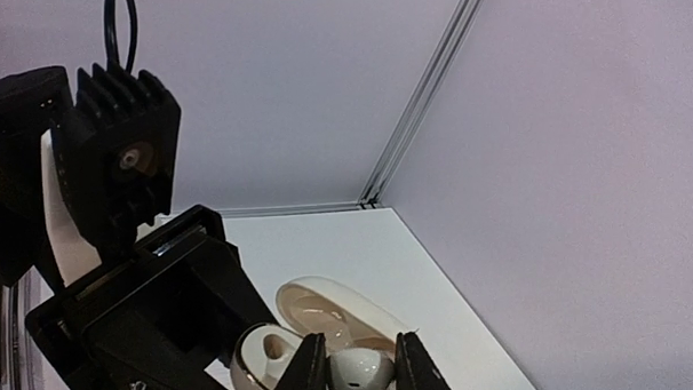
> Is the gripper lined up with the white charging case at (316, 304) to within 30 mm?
Yes.
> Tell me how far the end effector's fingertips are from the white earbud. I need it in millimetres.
The fingertips are 9 mm from the white earbud.
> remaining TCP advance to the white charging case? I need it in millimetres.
Looks like 21 mm.
